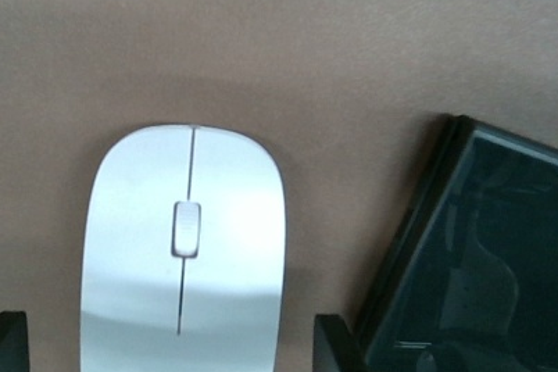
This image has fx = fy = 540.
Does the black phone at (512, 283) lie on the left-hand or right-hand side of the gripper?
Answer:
right
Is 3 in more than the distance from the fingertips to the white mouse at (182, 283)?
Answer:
yes
